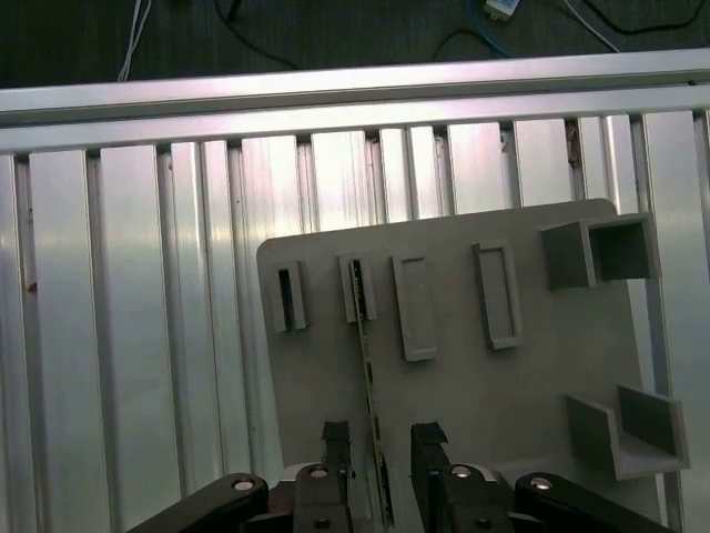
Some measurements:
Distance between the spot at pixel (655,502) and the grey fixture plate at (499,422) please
0.101 m
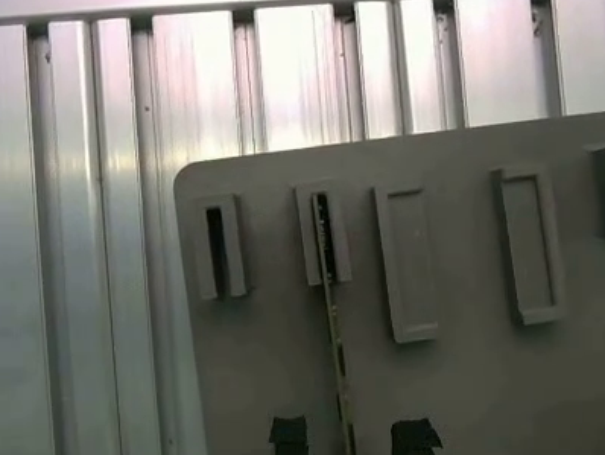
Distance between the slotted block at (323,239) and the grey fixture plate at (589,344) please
0.112 m
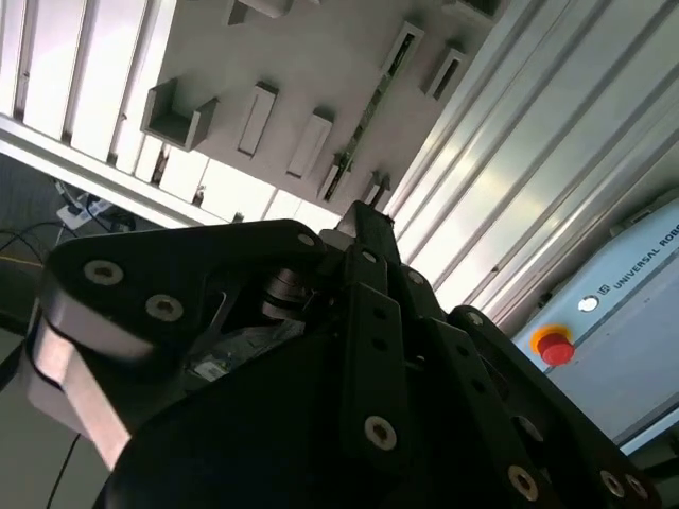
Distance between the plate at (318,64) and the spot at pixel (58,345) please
0.283 m
